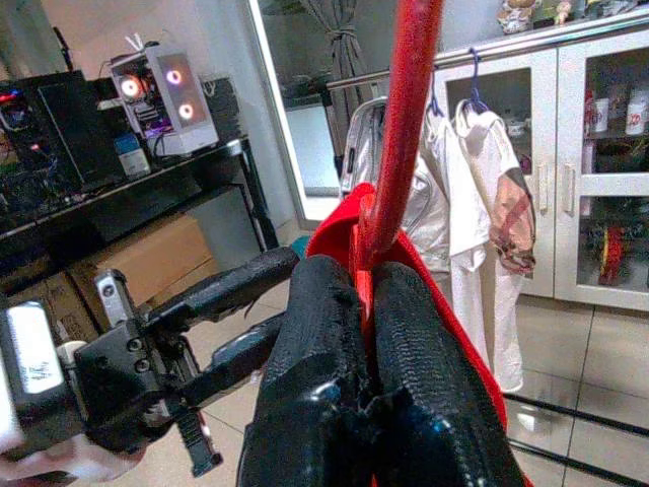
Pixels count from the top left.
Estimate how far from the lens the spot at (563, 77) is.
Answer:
Around 1.047 meters.
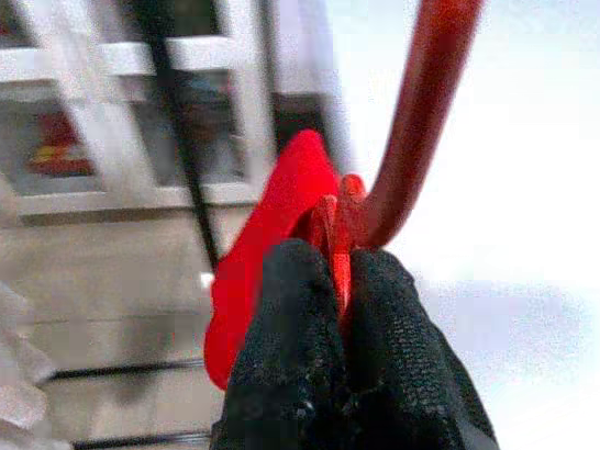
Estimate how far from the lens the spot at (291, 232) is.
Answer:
Around 0.140 meters.
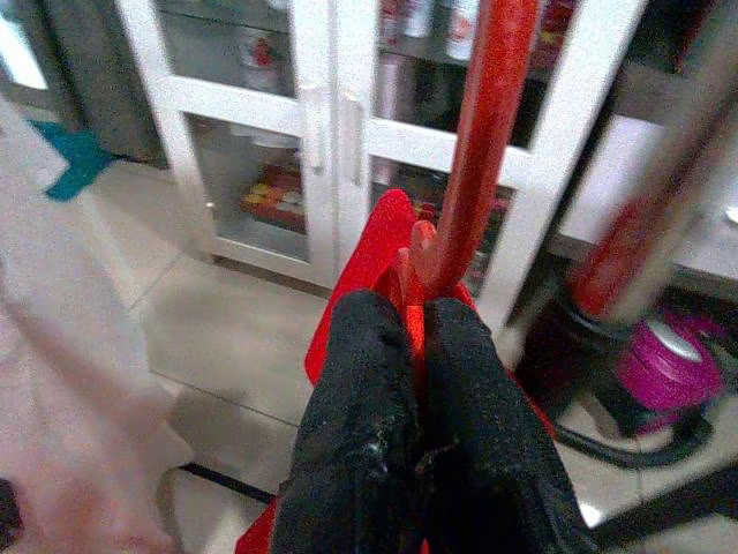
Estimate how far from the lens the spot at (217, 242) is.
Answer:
Around 1.098 meters.
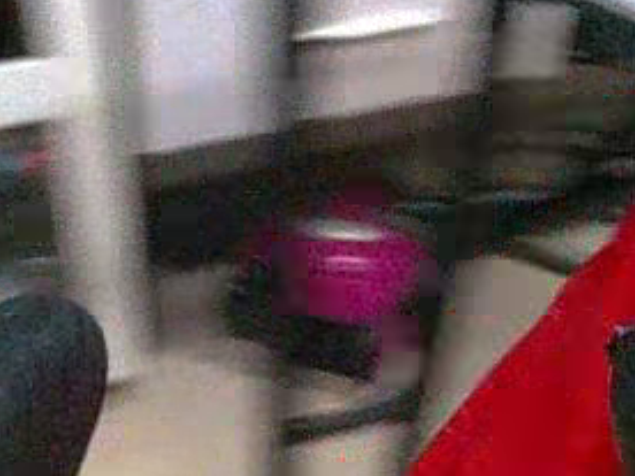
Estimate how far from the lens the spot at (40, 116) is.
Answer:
Around 0.891 meters.
